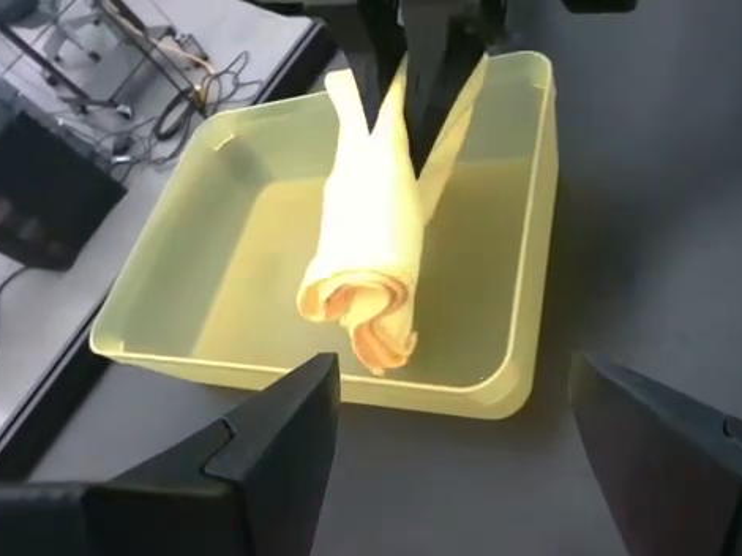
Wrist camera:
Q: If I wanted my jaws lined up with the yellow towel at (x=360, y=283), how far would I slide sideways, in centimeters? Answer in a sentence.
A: Measured sideways from the fingers, the position of the yellow towel is 3 cm to the left.
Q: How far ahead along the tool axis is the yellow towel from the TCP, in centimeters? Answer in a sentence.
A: Along the tool axis, the yellow towel sits beyond the tool tip by 8 cm.
